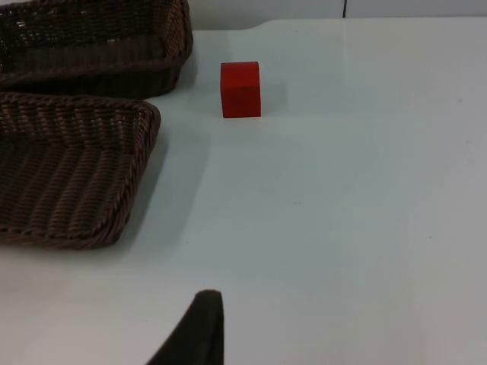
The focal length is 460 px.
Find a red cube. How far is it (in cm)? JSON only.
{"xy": [240, 77], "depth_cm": 56.2}
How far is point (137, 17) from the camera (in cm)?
68.5
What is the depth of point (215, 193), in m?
0.514
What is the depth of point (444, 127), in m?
0.560
